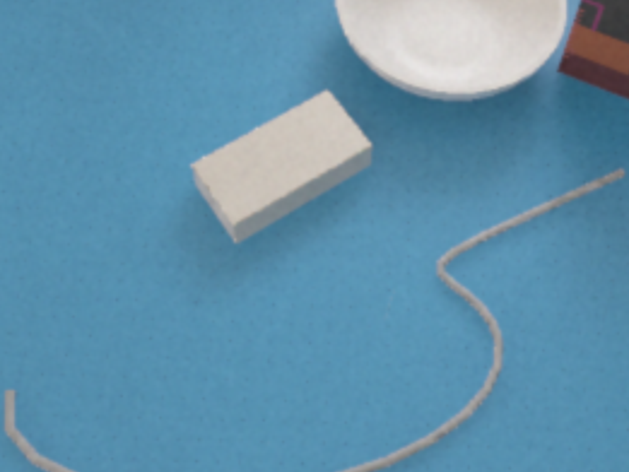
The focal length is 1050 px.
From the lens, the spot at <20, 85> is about 528 millimetres away.
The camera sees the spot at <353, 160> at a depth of 491 millimetres.
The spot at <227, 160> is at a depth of 487 millimetres.
